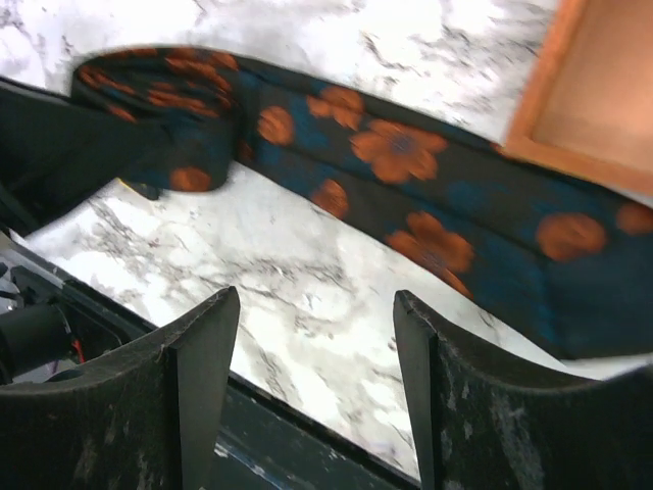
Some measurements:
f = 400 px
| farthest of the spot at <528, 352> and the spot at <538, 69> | The spot at <528, 352> |
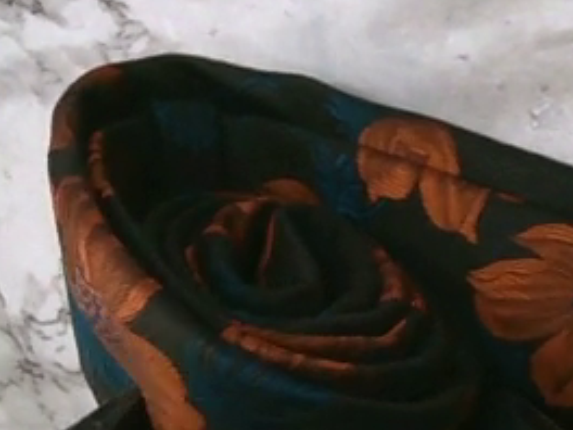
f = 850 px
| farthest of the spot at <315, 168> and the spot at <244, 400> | The spot at <315, 168> |
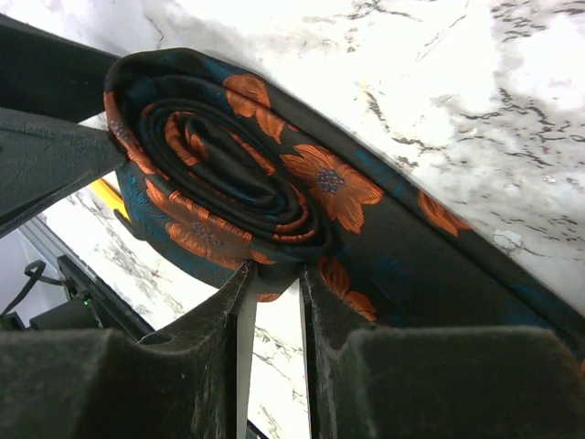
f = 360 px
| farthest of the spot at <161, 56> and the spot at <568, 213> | The spot at <161, 56> |
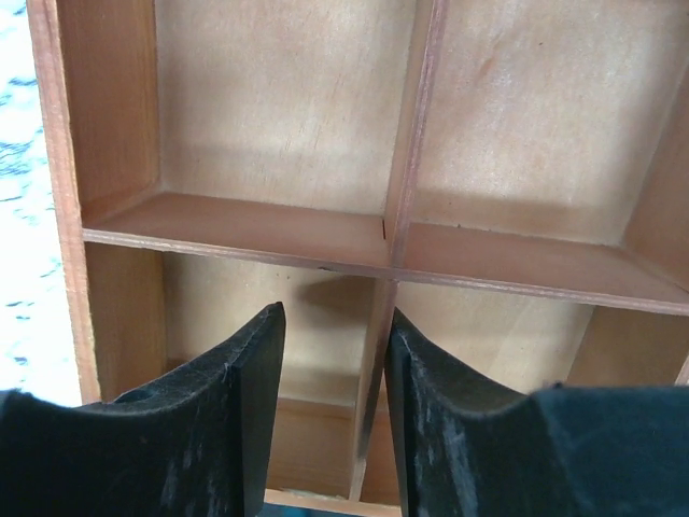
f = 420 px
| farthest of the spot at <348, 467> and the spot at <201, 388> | The spot at <348, 467> |
